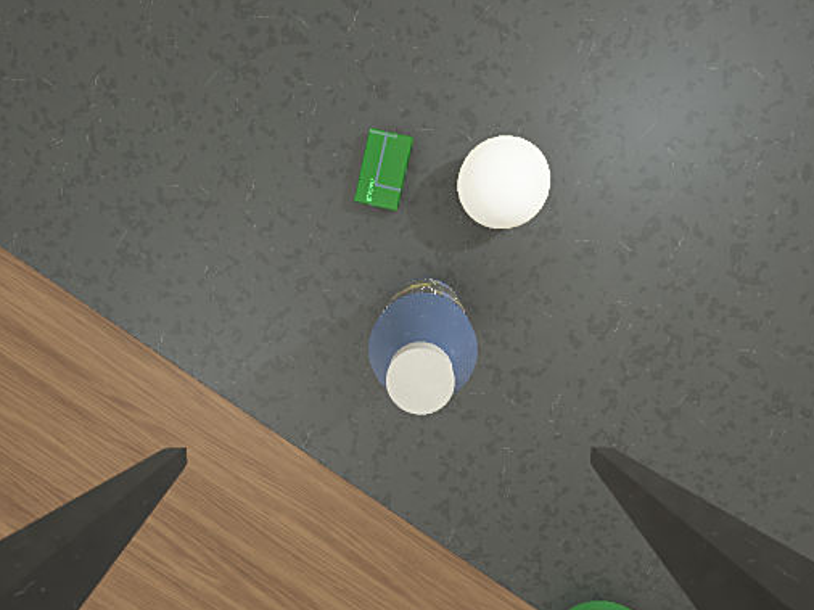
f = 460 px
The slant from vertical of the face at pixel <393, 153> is 90°.
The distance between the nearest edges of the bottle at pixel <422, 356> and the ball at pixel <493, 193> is 5 centimeters.
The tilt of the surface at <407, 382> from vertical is 90°.
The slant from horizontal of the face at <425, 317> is 65°.
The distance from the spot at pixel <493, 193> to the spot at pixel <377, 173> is 10 centimeters.
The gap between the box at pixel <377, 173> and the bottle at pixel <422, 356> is 6 centimeters.
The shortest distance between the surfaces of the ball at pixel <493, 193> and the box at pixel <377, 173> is 4 centimeters.
